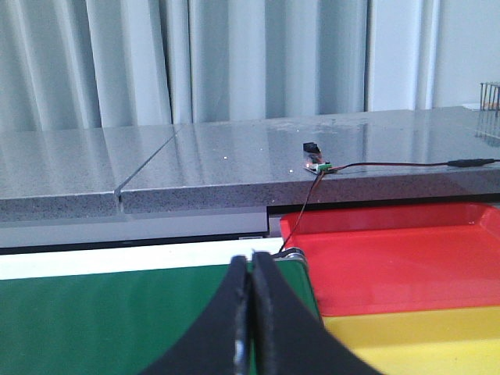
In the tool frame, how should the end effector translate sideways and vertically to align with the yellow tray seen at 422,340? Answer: Go 163 mm right and 205 mm down.
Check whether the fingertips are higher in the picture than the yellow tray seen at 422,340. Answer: Yes.
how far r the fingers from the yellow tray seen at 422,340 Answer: Around 328 mm, I'd say.
